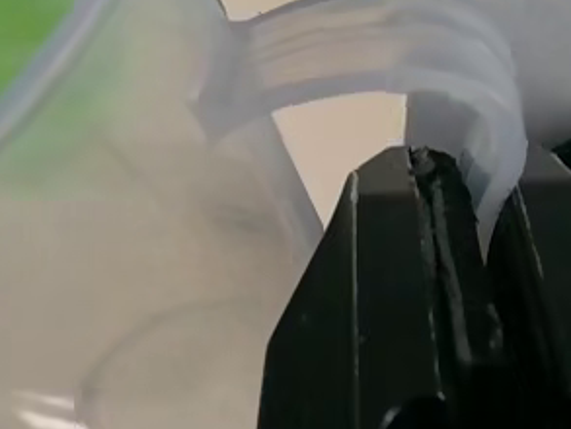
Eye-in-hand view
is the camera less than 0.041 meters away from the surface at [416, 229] Nope
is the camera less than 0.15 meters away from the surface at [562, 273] Yep
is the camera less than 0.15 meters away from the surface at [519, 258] Yep
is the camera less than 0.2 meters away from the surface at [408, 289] Yep
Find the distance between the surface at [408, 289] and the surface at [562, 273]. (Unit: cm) 1.3 centimeters
